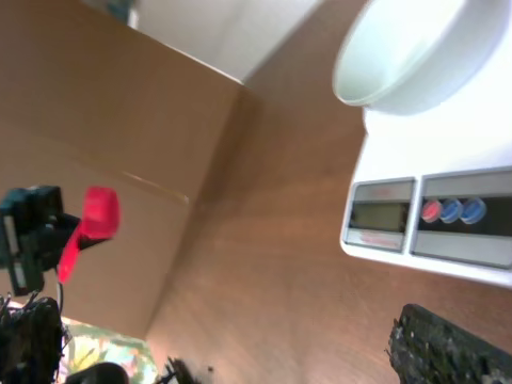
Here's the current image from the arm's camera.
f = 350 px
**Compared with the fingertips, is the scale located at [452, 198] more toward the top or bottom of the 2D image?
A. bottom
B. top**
B

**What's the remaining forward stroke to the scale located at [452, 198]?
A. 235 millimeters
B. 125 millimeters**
B

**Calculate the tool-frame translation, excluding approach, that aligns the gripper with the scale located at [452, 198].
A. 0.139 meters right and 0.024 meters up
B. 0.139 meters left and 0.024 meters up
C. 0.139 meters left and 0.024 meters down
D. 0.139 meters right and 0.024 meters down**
D

